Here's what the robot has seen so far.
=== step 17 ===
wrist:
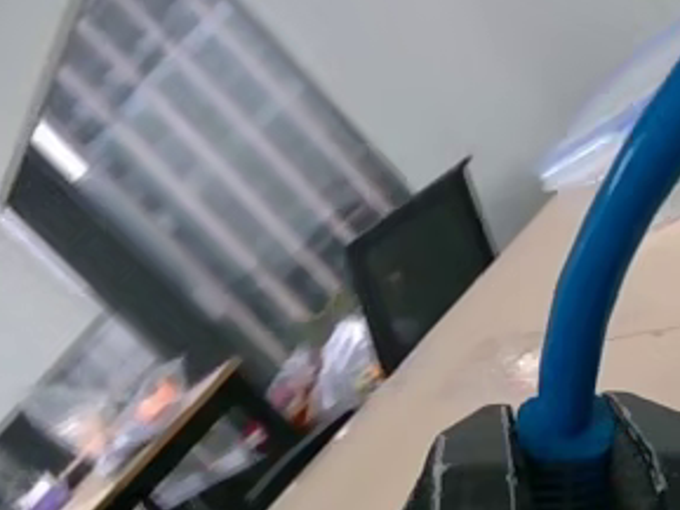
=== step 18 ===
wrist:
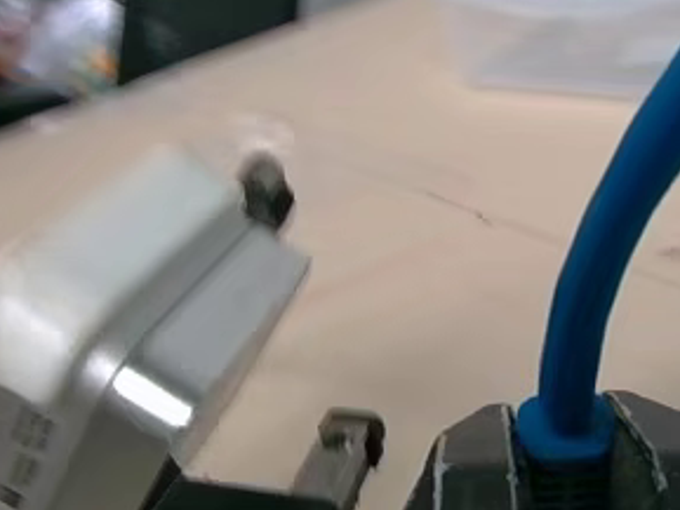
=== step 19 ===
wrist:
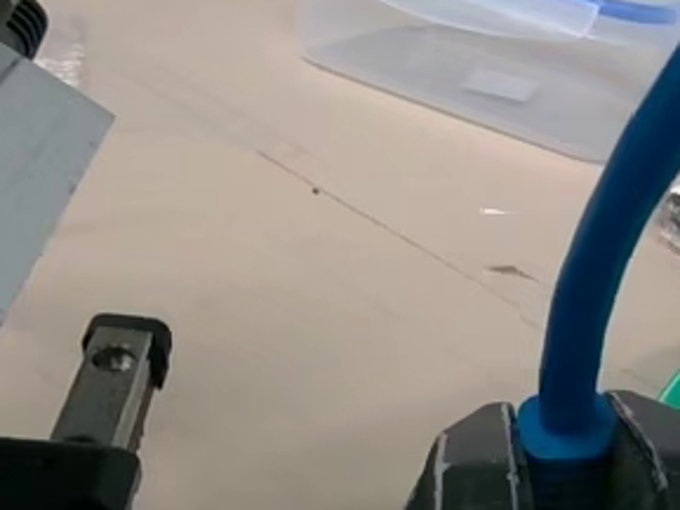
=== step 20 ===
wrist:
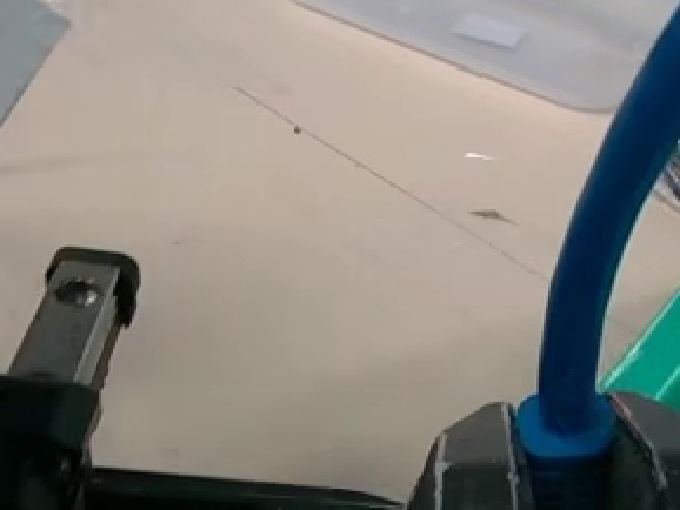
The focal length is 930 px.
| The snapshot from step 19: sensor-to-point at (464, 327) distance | 0.282 m |
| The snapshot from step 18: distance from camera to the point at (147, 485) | 0.114 m |
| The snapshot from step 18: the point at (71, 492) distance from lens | 0.114 m |
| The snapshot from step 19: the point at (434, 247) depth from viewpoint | 0.332 m |
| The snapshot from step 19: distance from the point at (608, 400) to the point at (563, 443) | 0.008 m |
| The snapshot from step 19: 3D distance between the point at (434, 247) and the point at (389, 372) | 0.088 m |
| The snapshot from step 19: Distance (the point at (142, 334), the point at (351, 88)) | 0.349 m |
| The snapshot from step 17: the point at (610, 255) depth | 0.074 m |
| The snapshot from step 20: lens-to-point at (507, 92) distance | 0.429 m |
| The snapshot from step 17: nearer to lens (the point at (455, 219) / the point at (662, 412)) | the point at (662, 412) |
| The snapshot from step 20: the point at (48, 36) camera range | 0.095 m |
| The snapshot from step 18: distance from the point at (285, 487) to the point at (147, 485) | 0.127 m |
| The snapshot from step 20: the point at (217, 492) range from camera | 0.117 m |
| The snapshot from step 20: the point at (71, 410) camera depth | 0.116 m |
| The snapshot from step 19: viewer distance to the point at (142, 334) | 0.155 m |
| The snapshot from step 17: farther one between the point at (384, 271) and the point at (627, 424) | the point at (384, 271) |
